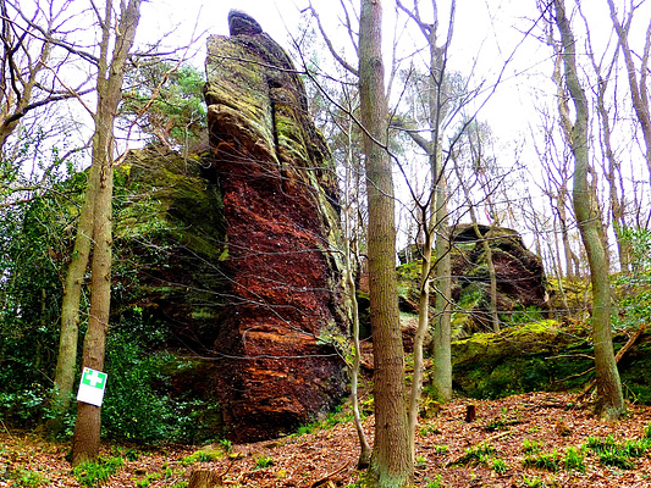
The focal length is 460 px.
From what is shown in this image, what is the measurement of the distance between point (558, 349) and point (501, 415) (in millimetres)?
2326

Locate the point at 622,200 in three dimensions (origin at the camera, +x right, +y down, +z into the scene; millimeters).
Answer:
(8151, -1192, 12136)

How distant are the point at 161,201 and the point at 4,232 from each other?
325cm

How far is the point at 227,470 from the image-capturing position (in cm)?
684

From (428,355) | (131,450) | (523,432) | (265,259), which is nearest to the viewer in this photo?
(523,432)

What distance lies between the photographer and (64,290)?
9.20 meters

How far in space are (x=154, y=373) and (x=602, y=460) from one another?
7.96 meters

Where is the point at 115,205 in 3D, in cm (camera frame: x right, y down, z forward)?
(-456, -84, 1019)

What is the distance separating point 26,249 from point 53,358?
226cm

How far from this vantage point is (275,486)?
6.15m

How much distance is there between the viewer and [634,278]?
9.01 metres

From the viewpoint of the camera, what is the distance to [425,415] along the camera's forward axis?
337 inches

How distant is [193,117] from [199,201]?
16.7 feet

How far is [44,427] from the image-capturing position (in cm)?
841

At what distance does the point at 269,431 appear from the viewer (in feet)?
29.5

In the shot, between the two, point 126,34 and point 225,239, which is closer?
point 126,34

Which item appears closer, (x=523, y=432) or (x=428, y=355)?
(x=523, y=432)

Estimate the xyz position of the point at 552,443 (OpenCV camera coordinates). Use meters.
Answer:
(2.95, 2.59, 5.79)

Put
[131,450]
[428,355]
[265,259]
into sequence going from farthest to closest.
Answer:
[428,355] > [265,259] > [131,450]

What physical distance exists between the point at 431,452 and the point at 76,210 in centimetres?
897

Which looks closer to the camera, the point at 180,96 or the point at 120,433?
the point at 120,433

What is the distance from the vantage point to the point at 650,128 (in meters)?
10.4

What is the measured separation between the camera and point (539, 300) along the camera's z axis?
15421mm
